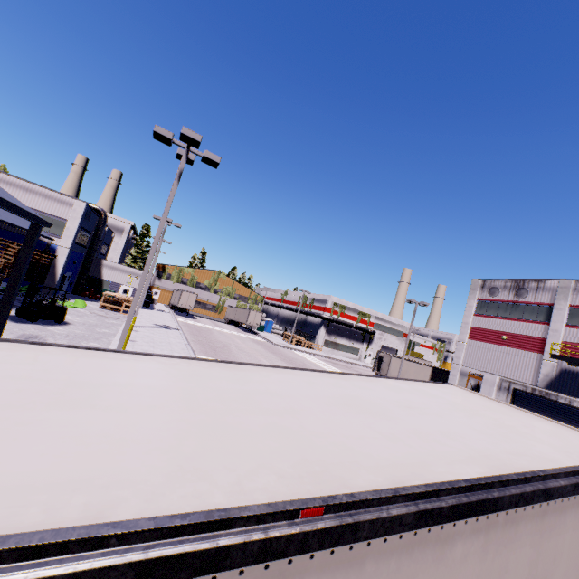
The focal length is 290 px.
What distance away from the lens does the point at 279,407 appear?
264 cm

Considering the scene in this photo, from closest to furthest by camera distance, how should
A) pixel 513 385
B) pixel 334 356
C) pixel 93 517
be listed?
pixel 93 517
pixel 513 385
pixel 334 356

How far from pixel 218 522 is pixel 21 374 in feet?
6.66

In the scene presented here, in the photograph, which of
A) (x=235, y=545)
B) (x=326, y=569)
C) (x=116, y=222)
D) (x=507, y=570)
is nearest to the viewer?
(x=235, y=545)

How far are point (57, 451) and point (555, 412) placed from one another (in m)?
25.8

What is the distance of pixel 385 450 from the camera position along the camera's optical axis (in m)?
2.20

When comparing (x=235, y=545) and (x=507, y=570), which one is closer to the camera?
(x=235, y=545)

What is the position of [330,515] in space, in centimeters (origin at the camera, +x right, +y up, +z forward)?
(21, -116, 149)

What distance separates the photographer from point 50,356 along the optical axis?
2736mm

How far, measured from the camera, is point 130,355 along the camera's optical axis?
3.30 meters

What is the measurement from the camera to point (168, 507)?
48.3 inches

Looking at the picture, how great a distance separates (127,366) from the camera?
290cm

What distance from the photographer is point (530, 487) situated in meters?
2.26

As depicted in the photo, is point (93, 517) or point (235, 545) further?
point (235, 545)

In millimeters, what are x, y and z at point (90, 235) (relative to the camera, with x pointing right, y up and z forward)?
(-25258, 6816, 36656)

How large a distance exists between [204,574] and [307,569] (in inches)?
20.7

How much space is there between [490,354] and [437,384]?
3050 cm

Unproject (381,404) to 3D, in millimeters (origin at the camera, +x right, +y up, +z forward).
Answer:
(1080, -1357, 3406)

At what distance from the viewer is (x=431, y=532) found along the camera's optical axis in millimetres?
1778

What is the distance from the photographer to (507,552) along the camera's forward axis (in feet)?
7.06

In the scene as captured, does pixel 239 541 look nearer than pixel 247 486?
Yes

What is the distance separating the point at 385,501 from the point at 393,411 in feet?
5.63

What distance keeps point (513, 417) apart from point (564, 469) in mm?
1842
